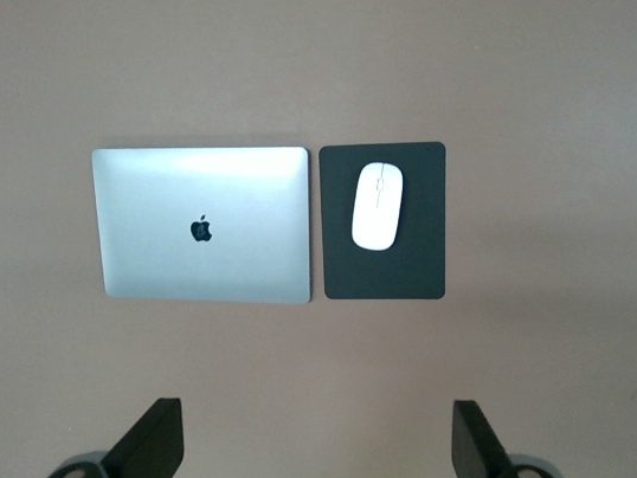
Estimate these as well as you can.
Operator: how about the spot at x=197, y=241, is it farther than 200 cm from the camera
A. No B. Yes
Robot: A.
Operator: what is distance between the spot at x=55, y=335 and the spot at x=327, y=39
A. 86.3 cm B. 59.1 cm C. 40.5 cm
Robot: B.
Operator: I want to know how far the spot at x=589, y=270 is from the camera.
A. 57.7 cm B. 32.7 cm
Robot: A.
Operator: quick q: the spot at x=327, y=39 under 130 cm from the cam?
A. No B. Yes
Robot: B.
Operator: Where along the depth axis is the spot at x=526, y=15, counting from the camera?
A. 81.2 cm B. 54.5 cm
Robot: B.
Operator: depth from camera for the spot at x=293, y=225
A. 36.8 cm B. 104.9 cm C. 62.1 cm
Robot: C.
